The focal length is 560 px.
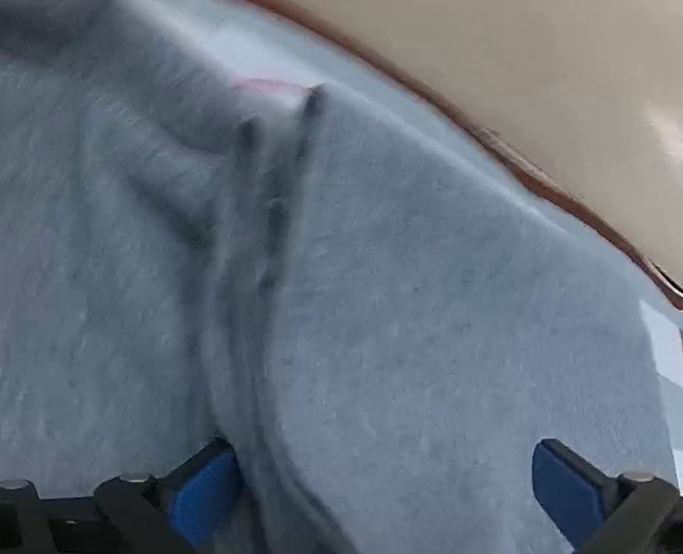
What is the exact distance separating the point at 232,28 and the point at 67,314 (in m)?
0.199

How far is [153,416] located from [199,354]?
0.075 feet

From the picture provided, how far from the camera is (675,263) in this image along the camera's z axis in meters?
0.525

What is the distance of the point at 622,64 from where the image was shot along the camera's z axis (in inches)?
12.96

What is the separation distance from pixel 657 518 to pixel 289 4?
1.064 ft

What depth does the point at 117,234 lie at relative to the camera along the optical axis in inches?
6.80

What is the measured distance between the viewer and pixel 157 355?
159 millimetres

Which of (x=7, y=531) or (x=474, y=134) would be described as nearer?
(x=7, y=531)

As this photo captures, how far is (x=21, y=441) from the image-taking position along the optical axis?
0.135m

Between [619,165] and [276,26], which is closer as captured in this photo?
[276,26]

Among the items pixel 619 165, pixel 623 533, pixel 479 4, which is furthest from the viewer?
pixel 619 165

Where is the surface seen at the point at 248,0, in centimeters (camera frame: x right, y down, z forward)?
(-5.8, -16.9, 30.2)

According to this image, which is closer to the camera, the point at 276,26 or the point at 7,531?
the point at 7,531

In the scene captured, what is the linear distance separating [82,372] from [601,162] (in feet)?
1.342

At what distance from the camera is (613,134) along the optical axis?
386 mm

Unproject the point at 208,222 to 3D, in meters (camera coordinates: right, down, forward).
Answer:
(-0.044, -0.019, 0.180)

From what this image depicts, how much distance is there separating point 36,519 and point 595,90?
40.1cm

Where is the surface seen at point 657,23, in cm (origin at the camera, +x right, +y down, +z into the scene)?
(20.3, -17.7, 29.6)

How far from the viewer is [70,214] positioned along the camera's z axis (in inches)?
6.69

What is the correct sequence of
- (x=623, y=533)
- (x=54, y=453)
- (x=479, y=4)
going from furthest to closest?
1. (x=479, y=4)
2. (x=54, y=453)
3. (x=623, y=533)

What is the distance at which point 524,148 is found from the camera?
1.326 feet

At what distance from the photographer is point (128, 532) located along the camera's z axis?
7.7cm

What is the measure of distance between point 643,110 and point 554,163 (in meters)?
0.086
